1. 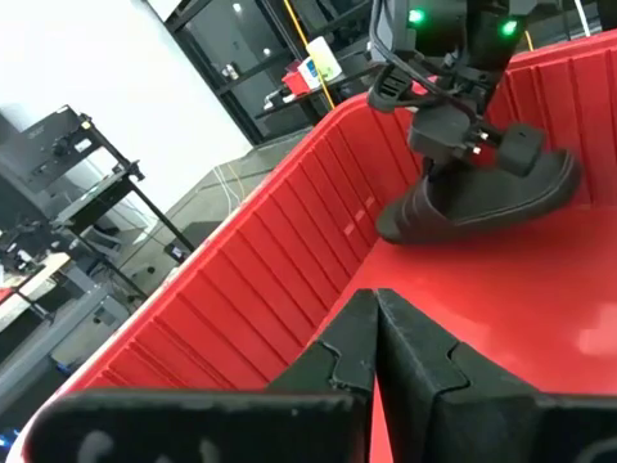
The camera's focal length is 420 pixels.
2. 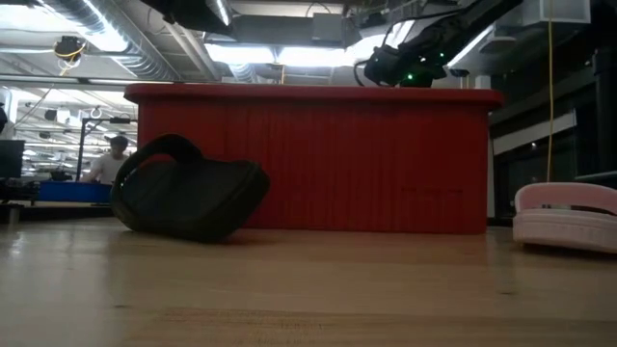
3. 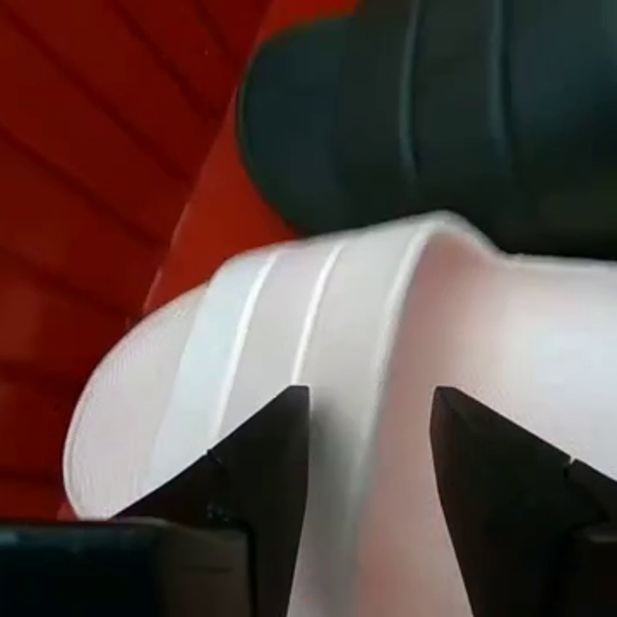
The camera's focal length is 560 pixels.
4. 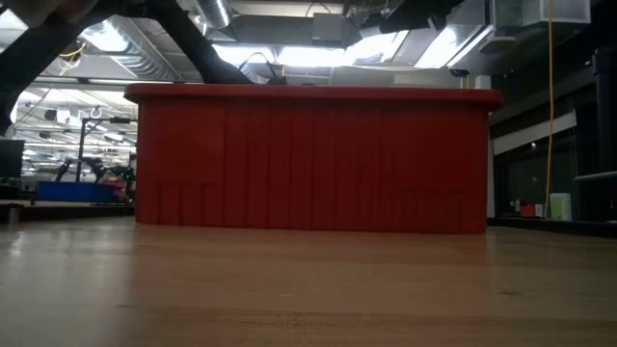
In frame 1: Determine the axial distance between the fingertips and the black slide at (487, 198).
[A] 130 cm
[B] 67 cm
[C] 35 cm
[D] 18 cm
[C] 35 cm
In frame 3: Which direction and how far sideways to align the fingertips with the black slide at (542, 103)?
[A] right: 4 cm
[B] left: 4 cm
[A] right: 4 cm
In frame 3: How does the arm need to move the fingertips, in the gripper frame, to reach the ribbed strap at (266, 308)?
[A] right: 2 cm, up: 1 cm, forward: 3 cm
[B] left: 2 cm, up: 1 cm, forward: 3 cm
[B] left: 2 cm, up: 1 cm, forward: 3 cm
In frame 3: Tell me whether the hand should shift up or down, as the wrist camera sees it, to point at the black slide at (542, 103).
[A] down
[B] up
[B] up
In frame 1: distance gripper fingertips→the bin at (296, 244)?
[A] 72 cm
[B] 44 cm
[B] 44 cm
